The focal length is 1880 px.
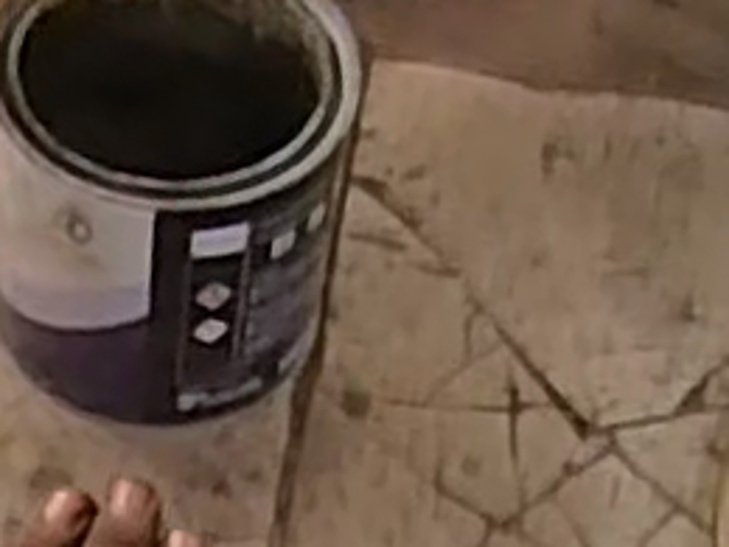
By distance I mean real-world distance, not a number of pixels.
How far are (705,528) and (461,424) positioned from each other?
0.110 meters

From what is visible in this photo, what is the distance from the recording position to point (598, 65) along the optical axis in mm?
943

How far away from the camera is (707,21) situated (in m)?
0.961

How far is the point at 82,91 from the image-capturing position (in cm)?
82.5

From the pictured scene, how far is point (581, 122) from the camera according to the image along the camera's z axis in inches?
36.23

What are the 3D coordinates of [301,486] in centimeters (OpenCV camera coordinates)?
(-2.7, 9.0, 79.2)

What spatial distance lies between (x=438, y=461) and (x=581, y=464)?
62mm

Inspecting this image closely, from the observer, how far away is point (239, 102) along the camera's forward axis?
2.748 feet

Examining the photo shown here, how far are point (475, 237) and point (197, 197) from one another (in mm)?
210

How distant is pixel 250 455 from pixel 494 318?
0.133 meters

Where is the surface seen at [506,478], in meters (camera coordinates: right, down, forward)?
(0.060, 0.087, 0.808)

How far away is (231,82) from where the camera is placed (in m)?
0.835

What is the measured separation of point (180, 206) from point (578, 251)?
0.805 feet

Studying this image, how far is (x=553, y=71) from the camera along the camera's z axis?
939 mm

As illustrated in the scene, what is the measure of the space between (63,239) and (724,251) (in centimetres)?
32.6

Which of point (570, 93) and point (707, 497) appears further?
point (570, 93)

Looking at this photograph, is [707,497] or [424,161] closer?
[707,497]

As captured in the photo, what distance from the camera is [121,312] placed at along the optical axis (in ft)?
2.380

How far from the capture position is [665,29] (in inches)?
37.69

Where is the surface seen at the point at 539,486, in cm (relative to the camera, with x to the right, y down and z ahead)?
(7.4, 9.1, 80.8)
